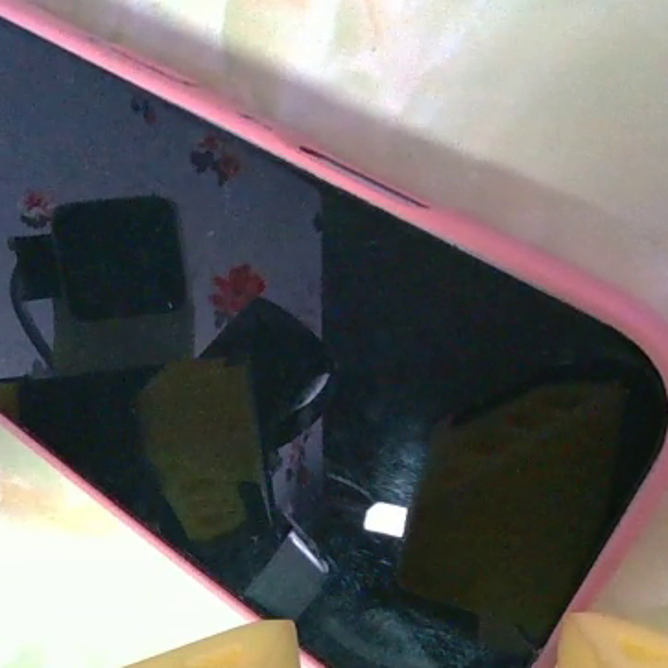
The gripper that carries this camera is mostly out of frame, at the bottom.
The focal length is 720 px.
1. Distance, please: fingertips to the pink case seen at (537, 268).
5.1 cm
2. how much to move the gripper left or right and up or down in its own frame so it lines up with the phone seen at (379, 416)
left 0.7 cm; up 2.4 cm
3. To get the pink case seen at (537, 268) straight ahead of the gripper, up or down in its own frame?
up
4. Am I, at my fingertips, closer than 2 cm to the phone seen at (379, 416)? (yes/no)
no
